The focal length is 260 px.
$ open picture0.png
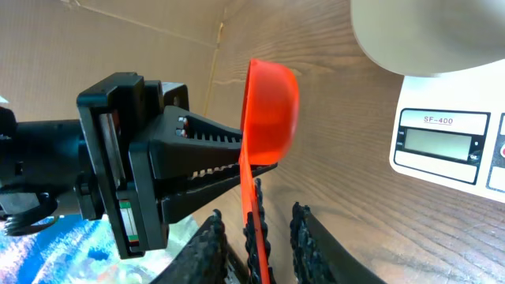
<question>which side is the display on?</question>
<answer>right</answer>
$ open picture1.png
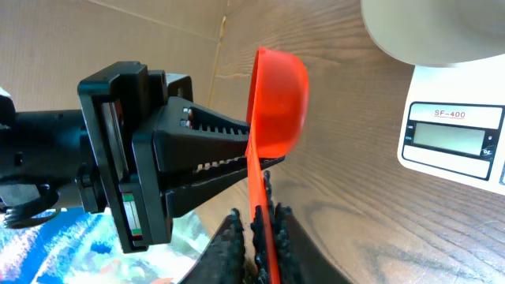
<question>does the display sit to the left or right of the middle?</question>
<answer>right</answer>
